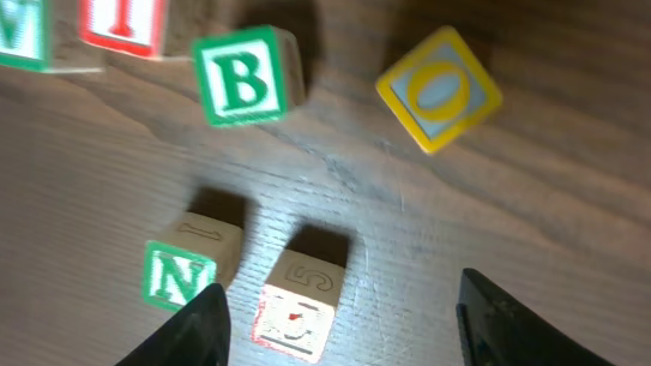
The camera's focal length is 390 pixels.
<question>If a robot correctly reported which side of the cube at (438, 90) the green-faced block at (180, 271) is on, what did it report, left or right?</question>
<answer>left</answer>
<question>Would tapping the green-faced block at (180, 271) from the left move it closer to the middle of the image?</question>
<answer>yes</answer>
